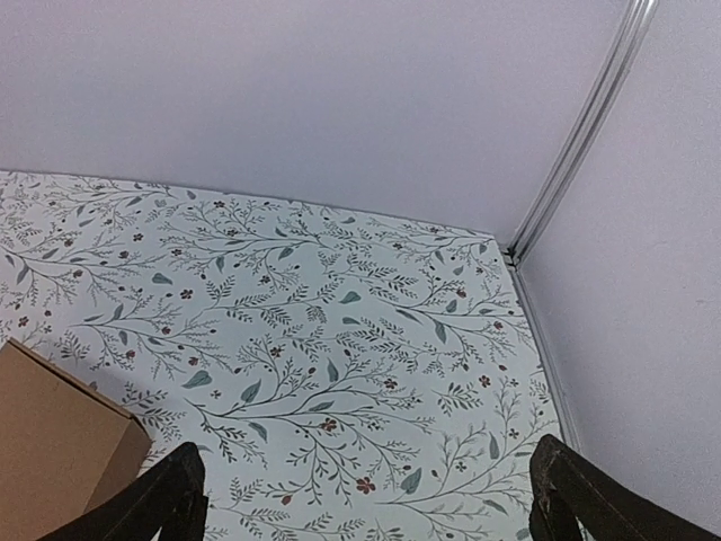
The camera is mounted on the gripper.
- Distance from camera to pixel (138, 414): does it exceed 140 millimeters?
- yes
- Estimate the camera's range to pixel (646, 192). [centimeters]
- approx. 41.2 centimeters
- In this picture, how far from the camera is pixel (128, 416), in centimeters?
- approx. 27.8 centimeters
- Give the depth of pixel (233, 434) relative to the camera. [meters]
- approx. 0.349 meters
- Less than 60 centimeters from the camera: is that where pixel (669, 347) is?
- yes
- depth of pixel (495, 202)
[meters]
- approx. 0.651 meters
